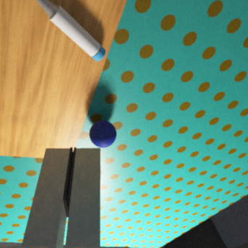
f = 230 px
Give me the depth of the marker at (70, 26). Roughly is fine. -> about 22 cm
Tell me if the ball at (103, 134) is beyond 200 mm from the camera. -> yes
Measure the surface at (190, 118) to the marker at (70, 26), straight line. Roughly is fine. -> about 25 cm
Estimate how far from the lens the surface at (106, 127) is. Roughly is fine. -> about 31 cm
